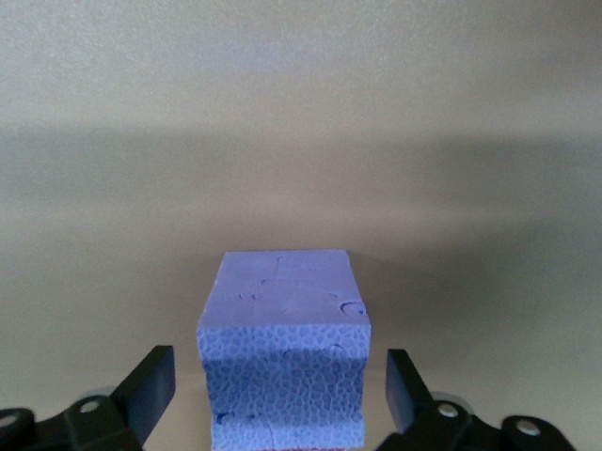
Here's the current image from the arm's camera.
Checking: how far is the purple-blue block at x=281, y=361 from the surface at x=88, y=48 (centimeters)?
Around 13.8 centimeters.
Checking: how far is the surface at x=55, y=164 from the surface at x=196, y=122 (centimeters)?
Around 6.4 centimeters.
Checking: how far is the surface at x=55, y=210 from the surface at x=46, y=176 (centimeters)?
Around 1.6 centimeters.
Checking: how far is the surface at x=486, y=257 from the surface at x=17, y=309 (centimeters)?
Around 23.3 centimeters.
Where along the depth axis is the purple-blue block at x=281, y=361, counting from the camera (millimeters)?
Somewhere near 120 millimeters.
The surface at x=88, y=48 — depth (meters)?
Its depth is about 0.140 meters.
